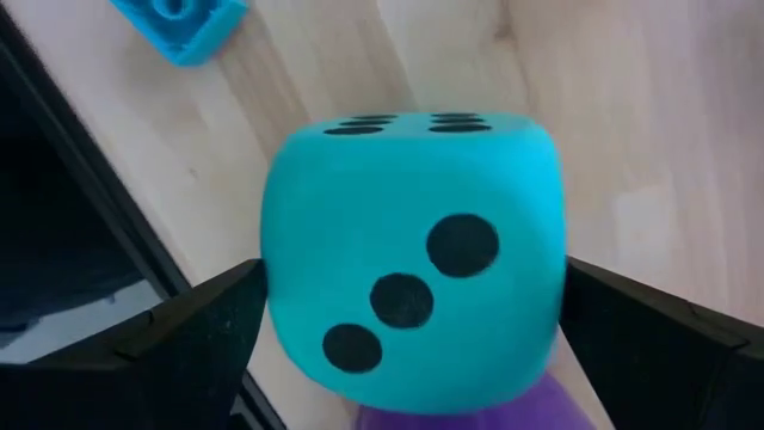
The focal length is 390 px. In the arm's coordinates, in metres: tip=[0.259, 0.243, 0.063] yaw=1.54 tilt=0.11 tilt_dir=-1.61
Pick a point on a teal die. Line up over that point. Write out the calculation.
Teal die: pixel (412, 256)
Where the gripper would land: (418, 278)
Error right in the image: about -0.001 m
Error up in the image: about 0.014 m
Image right, in the arm's axes = (cos(yaw), sin(yaw)) = (cos(1.54), sin(1.54)) = (0.031, 1.000)
Image up, in the arm's axes = (-sin(yaw), cos(yaw)) = (-1.000, 0.031)
Move = error right * image right + error up * image up = -0.001 * (0.031, 1.000) + 0.014 * (-1.000, 0.031) = (-0.014, -0.001) m
Target = tip + move = (0.259, 0.243) + (-0.014, -0.001) = (0.245, 0.242) m
Length of the move = sqrt((-0.014)^2 + (-0.001)^2) = 0.014 m
Lined up before the move (within 0.02 m)? 0.014 < 0.02, so yes
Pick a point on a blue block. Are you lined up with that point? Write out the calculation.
Blue block: pixel (180, 23)
Where the gripper would land: (418, 278)
Error right in the image: about -0.086 m
Error up in the image: about 0.070 m
Image right, in the arm's axes = (cos(yaw), sin(yaw)) = (cos(1.54), sin(1.54)) = (0.031, 1.000)
Image up, in the arm's axes = (-sin(yaw), cos(yaw)) = (-1.000, 0.031)
Move = error right * image right + error up * image up = -0.086 * (0.031, 1.000) + 0.070 * (-1.000, 0.031) = (-0.073, -0.084) m
Target = tip + move = (0.259, 0.243) + (-0.073, -0.084) = (0.186, 0.159) m
Length of the move = sqrt((-0.073)^2 + (-0.084)^2) = 0.111 m
Lined up (within 0.02 m)? 0.111 >= 0.02, so no
